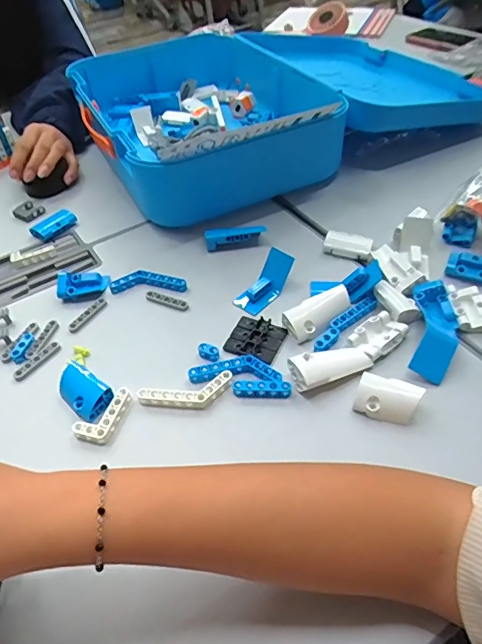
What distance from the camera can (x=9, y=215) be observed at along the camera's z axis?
611 millimetres

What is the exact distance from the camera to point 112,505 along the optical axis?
0.24m

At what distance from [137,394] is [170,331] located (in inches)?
3.08

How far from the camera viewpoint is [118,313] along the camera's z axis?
483 mm

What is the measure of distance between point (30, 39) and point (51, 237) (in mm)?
480

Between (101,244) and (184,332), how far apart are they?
0.588 feet

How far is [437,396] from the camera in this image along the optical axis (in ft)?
1.31

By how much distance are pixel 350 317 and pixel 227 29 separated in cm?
83.5

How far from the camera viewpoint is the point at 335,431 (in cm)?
38.9

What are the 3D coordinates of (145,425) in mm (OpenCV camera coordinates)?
(-78, 85, 397)

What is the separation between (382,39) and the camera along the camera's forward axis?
1.10 metres

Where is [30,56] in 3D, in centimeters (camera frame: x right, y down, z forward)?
(-36.8, -46.3, 84.2)

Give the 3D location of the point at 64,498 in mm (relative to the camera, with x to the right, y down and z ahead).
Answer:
(-88, 88, 239)

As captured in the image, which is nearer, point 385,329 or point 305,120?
point 385,329

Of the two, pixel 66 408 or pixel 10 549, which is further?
pixel 66 408

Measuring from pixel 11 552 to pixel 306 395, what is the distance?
0.25 m

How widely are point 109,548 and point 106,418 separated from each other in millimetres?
166

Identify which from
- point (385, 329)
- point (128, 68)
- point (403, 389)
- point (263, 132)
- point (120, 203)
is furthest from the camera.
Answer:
point (128, 68)

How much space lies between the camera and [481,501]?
25.7 cm

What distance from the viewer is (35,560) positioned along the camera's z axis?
8.90 inches

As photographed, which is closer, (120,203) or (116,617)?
(116,617)

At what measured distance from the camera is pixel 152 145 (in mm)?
658

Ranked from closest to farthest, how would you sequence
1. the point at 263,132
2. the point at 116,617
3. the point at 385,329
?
the point at 116,617
the point at 385,329
the point at 263,132
